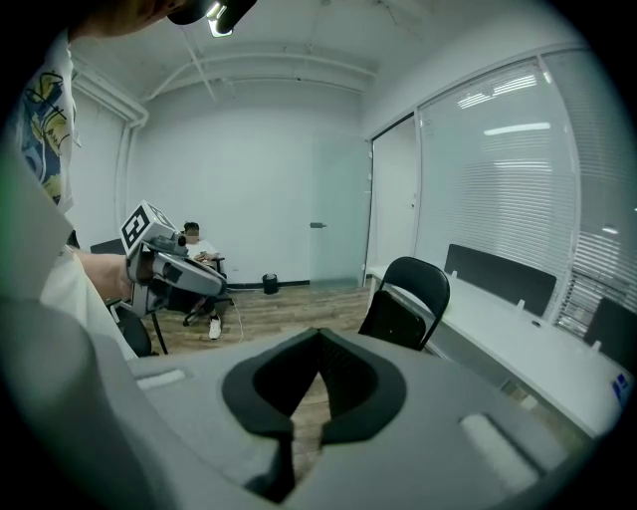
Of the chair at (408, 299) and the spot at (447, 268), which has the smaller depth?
chair at (408, 299)
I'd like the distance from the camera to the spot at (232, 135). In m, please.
1.595
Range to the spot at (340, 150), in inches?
73.8
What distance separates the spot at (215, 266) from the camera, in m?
1.597
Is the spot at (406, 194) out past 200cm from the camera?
Yes.
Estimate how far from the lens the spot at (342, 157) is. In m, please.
1.902
